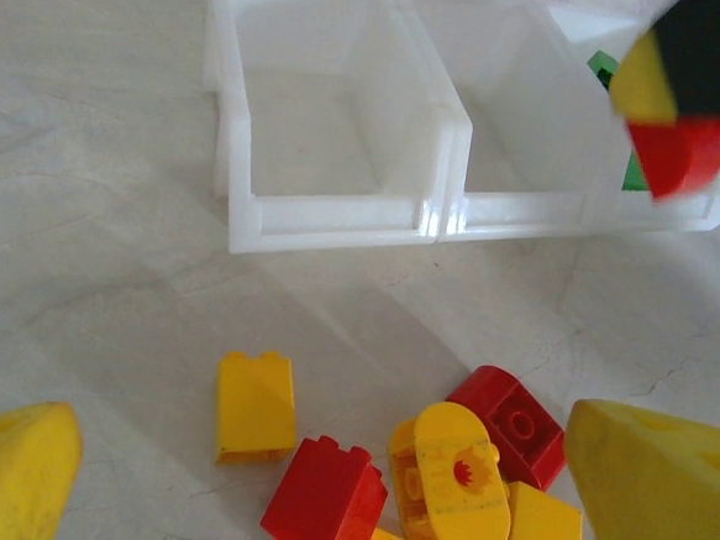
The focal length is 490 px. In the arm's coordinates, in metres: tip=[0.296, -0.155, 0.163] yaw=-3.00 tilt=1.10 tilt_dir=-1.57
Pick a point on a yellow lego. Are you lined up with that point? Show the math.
Yellow lego: at (256, 404)
Going straight down, the gripper lands at: (229, 518)
Offset right in the picture ≈ 0.004 m
Offset up in the picture ≈ 0.039 m
Picture right, in the arm's axes = (cos(yaw), sin(yaw)) = (cos(-3.00), sin(-3.00)) = (-0.990, -0.141)
Picture up, in the arm's axes = (-sin(yaw), cos(yaw)) = (0.141, -0.990)
Move = offset right * picture right + offset up * picture up = 0.004 * (-0.990, -0.141) + 0.039 * (0.141, -0.990) = (0.002, -0.039) m
New position = tip + move = (0.296, -0.155) + (0.002, -0.039) = (0.298, -0.194) m
Distance to move = sqrt(0.002^2 + (-0.039)^2) = 0.039 m
Lined up (within 0.02 m)? 0.039 >= 0.02, so no
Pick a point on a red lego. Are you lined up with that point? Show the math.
Red lego: at (322, 489)
Going straight down, the gripper lands at: (229, 518)
Offset right in the picture ≈ 0.031 m
Offset up in the picture ≈ 0.007 m
Picture right, in the arm's axes = (cos(yaw), sin(yaw)) = (cos(-3.00), sin(-3.00)) = (-0.990, -0.141)
Picture up, in the arm's axes = (-sin(yaw), cos(yaw)) = (0.141, -0.990)
Move = offset right * picture right + offset up * picture up = 0.031 * (-0.990, -0.141) + 0.007 * (0.141, -0.990) = (-0.030, -0.011) m
New position = tip + move = (0.296, -0.155) + (-0.030, -0.011) = (0.266, -0.166) m
Distance to move = sqrt((-0.030)^2 + (-0.011)^2) = 0.032 m
Lined up (within 0.02 m)? 0.032 >= 0.02, so no
